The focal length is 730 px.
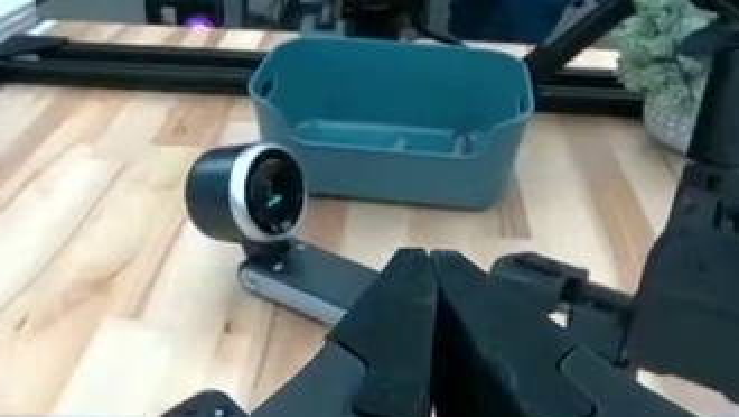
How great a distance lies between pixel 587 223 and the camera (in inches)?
20.81

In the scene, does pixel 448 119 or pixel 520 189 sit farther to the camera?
pixel 448 119

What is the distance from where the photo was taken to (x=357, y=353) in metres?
0.07

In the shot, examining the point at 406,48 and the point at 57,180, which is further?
the point at 406,48

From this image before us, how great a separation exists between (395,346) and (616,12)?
62.4cm

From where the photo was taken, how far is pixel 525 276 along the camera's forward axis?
30.6 centimetres

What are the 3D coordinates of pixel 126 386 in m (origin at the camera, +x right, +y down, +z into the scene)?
(-0.126, 0.092, 0.381)

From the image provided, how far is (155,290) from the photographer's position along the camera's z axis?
44.6 centimetres

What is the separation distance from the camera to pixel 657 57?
0.58m

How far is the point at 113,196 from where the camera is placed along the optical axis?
0.54 metres

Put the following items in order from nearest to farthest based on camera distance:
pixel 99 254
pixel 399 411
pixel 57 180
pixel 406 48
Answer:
1. pixel 399 411
2. pixel 99 254
3. pixel 57 180
4. pixel 406 48

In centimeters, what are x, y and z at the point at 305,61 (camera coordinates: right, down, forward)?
(-5.4, -12.6, 61.3)

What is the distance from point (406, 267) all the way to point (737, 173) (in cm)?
20.7

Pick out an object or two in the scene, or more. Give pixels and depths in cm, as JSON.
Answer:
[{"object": "flashlight", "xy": [247, 198], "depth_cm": 40.7}]

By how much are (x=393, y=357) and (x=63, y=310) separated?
0.40 metres

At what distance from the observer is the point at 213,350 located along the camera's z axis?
0.41 metres

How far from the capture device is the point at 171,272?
46.1 centimetres
